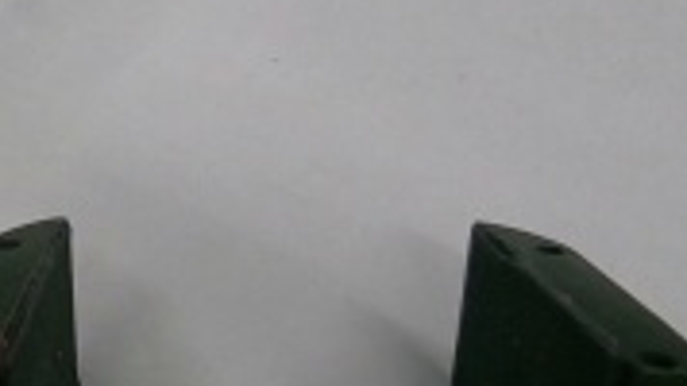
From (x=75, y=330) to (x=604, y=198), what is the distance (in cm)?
8.0

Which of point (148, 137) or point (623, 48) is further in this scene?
point (623, 48)

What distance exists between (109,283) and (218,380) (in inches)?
0.80

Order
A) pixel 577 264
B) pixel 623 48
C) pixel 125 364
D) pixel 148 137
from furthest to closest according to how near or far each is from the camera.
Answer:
pixel 623 48 > pixel 148 137 > pixel 125 364 > pixel 577 264

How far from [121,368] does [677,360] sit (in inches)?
2.58

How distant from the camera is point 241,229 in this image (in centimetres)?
11.9

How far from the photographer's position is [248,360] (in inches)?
4.25

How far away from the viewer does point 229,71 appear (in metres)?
0.136

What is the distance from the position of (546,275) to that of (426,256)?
4.2 centimetres

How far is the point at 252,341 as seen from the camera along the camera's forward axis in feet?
0.359

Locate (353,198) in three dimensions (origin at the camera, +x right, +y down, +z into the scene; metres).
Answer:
(0.001, 0.001, 0.125)

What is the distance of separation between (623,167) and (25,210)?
9.0 centimetres

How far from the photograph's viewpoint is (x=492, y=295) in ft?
0.291

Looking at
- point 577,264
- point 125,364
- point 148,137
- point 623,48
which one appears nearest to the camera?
point 577,264

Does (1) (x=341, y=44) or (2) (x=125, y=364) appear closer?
(2) (x=125, y=364)

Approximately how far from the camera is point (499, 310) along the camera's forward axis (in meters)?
0.087

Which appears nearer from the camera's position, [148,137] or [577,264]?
[577,264]

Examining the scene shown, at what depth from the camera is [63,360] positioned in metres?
0.087

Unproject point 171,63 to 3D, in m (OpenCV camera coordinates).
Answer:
(-0.028, -0.021, 0.135)

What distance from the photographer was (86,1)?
0.457 ft

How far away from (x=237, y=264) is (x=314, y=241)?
0.038ft

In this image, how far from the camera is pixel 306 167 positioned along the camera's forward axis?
12.7cm

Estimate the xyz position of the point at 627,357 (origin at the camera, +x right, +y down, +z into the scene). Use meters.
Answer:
(0.021, 0.013, 0.067)
